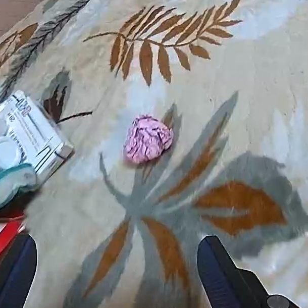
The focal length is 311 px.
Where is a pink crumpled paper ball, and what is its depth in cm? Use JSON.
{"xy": [148, 139], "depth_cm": 19.9}
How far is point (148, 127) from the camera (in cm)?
20.0
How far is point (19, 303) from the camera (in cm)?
9.3
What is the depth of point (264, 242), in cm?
14.4
